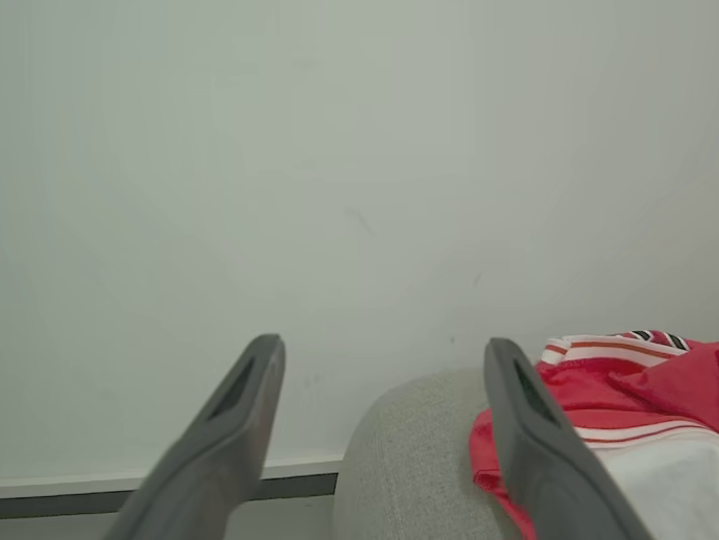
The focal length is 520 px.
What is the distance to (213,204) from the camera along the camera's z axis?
63.0 cm

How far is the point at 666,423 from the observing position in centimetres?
24.6

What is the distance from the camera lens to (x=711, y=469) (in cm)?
20.8

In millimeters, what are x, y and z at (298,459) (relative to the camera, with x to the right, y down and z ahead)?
(-95, 286, 753)

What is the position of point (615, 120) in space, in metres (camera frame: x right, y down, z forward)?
(0.313, -0.184, 0.627)

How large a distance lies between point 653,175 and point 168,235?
619mm

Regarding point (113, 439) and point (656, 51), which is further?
point (113, 439)

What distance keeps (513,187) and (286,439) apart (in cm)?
47.5

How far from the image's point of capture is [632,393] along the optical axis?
28.1cm

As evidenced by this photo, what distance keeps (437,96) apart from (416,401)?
365 millimetres

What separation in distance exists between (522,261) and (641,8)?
32.0cm

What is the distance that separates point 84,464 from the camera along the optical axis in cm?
72.8

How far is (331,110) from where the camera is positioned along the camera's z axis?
607mm

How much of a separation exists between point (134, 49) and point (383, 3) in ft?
0.89

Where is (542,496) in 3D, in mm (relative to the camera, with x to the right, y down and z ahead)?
(28, 35, 74)

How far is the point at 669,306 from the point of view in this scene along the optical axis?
0.71 meters

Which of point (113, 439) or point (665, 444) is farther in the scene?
point (113, 439)

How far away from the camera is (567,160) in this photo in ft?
2.10

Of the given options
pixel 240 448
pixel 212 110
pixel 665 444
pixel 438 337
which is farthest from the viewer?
pixel 438 337

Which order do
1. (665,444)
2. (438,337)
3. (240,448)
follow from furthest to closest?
(438,337)
(665,444)
(240,448)

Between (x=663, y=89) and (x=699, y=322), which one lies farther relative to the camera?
(x=699, y=322)

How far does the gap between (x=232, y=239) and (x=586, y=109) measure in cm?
46.2

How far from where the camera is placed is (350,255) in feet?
2.17
